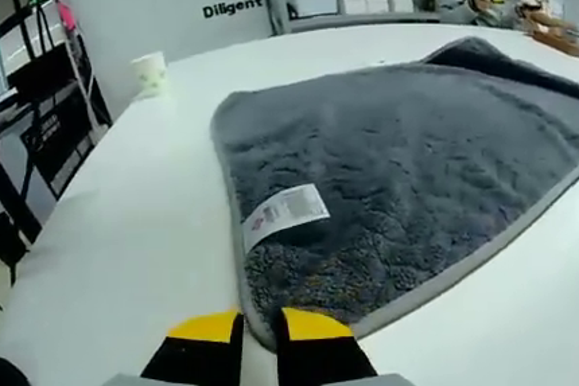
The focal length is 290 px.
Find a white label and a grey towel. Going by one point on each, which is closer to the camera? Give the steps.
White label: pixel (286, 210), depth ≈ 17.3 cm
Grey towel: pixel (411, 152), depth ≈ 19.4 cm
Depths: 17.3 < 19.4
Closer to the camera: white label
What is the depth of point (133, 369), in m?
0.112
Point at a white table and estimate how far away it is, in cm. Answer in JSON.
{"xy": [142, 226], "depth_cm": 20.4}
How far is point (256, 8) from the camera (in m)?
2.236
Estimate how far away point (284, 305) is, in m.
0.124
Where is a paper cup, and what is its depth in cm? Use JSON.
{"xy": [147, 74], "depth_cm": 50.6}
